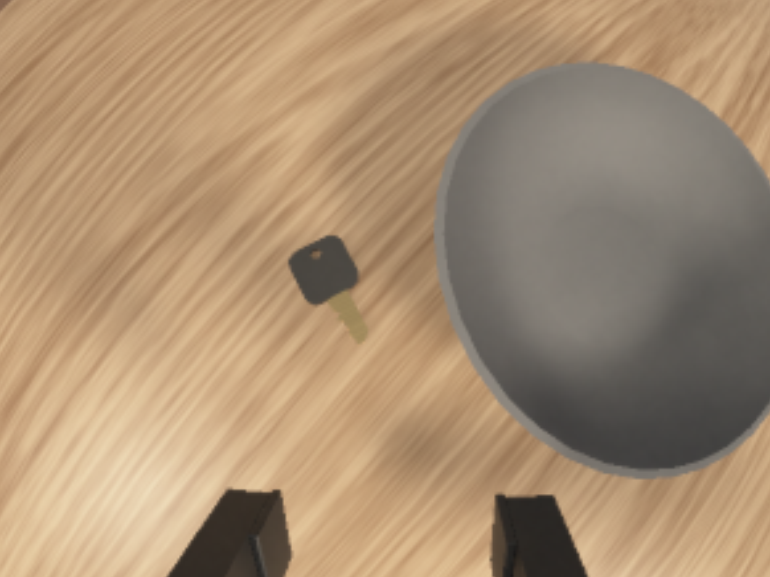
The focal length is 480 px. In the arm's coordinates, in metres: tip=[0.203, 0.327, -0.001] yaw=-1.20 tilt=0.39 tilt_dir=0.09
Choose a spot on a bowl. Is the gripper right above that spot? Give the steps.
Bowl: at (617, 268)
Where the gripper would land: (383, 483)
Error right in the picture ≈ 0.095 m
Error up in the picture ≈ 0.083 m
Picture right, in the arm's axes = (cos(yaw), sin(yaw)) = (cos(-1.20), sin(-1.20)) = (0.362, -0.932)
Picture up, in the arm's axes = (-sin(yaw), cos(yaw)) = (0.932, 0.362)
Move = error right × picture right + error up × picture up = 0.095 × (0.362, -0.932) + 0.083 × (0.932, 0.362) = (0.112, -0.058) m
Goal = tip + move = (0.203, 0.327) + (0.112, -0.058) = (0.315, 0.269) m
Distance to move = √(0.112² + (-0.058)²) = 0.126 m
Lined up (within 0.02 m)? 0.126 ≥ 0.02, so no
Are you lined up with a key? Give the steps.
Key: at (329, 281)
Where the gripper would land: (383, 483)
Error right in the picture ≈ -0.021 m
Error up in the picture ≈ 0.074 m
Picture right, in the arm's axes = (cos(yaw), sin(yaw)) = (cos(-1.20), sin(-1.20)) = (0.362, -0.932)
Picture up, in the arm's axes = (-sin(yaw), cos(yaw)) = (0.932, 0.362)
Move = error right × picture right + error up × picture up = -0.021 × (0.362, -0.932) + 0.074 × (0.932, 0.362) = (0.061, 0.046) m
Goal = tip + move = (0.203, 0.327) + (0.061, 0.046) = (0.264, 0.373) m
Distance to move = √(0.061² + 0.046²) = 0.076 m
Lined up (within 0.02 m)? 0.076 ≥ 0.02, so no
